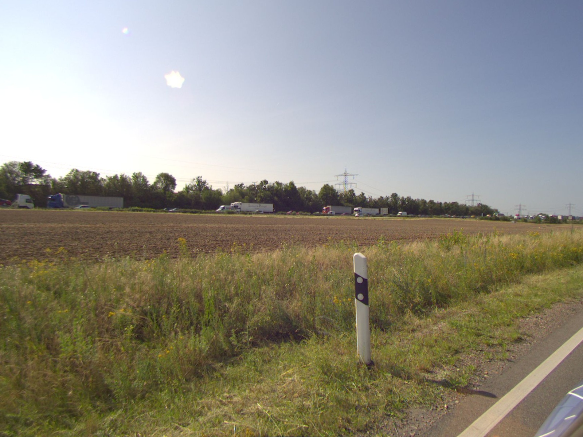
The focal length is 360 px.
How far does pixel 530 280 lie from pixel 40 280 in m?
10.1

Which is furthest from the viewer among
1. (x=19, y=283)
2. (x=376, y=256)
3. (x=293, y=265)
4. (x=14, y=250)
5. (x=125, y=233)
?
(x=125, y=233)

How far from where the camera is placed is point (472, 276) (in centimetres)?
845

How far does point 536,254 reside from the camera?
11.6 m

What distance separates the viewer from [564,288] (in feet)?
24.4

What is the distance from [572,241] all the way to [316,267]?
1382 centimetres

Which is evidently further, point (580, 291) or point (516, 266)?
point (516, 266)

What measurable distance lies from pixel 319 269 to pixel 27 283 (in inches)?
188

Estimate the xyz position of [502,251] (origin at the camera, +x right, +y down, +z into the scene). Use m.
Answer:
(6.24, 0.92, 10.73)

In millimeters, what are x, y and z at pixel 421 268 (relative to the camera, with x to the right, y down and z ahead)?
(2806, 1031, 7828)

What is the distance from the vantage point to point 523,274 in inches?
385

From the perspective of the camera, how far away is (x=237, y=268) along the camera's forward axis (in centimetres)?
658

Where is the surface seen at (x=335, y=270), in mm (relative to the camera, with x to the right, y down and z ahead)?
(842, 944, 6935)

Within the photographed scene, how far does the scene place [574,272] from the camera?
10.4 metres

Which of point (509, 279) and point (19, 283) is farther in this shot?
point (509, 279)

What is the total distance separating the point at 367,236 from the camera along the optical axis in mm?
18978

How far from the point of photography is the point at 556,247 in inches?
579

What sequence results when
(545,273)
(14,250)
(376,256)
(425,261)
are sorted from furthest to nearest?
(545,273)
(14,250)
(376,256)
(425,261)

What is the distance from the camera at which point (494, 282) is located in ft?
28.9

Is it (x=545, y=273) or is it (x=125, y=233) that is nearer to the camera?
(x=545, y=273)

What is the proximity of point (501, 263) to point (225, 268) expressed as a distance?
7.61m

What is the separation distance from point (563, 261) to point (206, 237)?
43.0 ft

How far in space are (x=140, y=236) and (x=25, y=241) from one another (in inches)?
146
